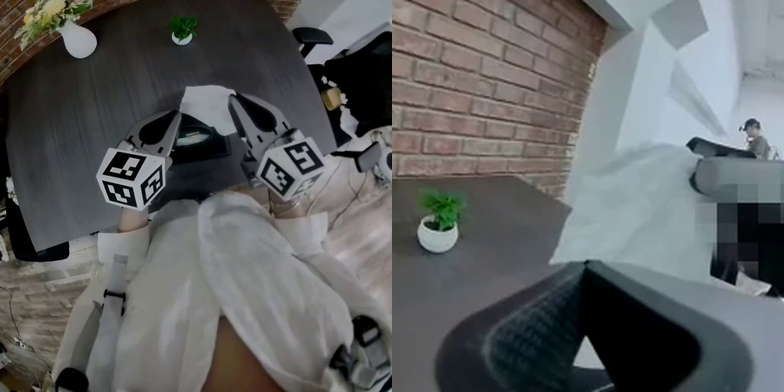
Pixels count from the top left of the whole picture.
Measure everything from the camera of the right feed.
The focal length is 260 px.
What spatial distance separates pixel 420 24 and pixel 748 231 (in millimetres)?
697

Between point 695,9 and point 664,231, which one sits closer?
point 664,231

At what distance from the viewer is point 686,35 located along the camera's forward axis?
3.541ft

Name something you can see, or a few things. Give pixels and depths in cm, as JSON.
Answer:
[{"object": "tissue", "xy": [630, 198], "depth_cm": 16.2}]

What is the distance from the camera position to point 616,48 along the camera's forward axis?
0.963m

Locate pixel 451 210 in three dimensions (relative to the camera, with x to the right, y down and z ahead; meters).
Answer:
(-0.206, 0.028, 0.369)

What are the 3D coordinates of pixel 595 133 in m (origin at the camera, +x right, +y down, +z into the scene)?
(0.034, -0.265, 1.070)

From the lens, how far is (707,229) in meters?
0.171

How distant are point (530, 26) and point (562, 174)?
0.630 meters

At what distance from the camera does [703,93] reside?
7.063ft

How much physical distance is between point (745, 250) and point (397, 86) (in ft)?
2.233

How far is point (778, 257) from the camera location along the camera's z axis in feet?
0.564

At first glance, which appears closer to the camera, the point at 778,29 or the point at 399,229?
the point at 399,229

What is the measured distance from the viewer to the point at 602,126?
41.38 inches

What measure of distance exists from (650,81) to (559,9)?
0.536 metres

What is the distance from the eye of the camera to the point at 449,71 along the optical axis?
552 mm

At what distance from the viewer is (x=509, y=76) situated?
0.705 metres

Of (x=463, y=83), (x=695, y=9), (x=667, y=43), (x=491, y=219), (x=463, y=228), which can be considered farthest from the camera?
(x=667, y=43)
